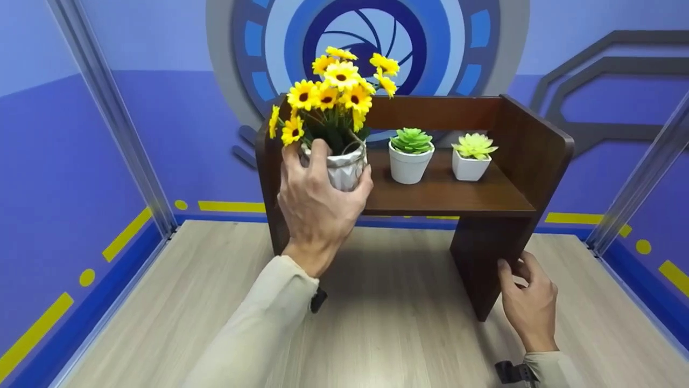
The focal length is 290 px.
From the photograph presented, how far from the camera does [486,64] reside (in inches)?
22.02

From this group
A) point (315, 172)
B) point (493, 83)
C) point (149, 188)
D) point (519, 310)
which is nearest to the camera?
point (315, 172)

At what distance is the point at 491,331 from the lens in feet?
1.850

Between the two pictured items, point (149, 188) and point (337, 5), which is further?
point (149, 188)

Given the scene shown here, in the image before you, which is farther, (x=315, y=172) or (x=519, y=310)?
(x=519, y=310)

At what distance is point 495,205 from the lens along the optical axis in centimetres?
43.6

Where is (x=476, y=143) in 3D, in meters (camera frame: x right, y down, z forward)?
(0.215, -0.071, 0.452)

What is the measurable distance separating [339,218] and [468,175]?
261mm

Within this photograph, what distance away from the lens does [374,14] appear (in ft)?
1.701

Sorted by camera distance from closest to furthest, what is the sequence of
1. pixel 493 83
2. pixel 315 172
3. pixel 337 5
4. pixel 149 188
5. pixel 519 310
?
pixel 315 172, pixel 519 310, pixel 337 5, pixel 493 83, pixel 149 188

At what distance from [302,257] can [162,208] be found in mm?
657

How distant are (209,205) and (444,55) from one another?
69.4 cm

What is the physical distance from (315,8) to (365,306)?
591 millimetres

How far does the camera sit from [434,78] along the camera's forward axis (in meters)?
0.582

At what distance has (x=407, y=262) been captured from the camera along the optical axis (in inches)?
27.99

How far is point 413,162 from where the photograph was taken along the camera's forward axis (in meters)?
0.431

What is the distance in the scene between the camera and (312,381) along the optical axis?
1.609ft

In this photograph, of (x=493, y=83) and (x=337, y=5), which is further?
(x=493, y=83)

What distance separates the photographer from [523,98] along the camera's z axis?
1.946 feet

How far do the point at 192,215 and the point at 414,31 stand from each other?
730 millimetres

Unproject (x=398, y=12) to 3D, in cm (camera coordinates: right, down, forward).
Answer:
(10.6, -31.9, 51.5)

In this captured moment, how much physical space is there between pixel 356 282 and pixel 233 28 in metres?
0.586

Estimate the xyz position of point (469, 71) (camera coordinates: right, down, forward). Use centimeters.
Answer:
(25.8, -23.5, 56.9)
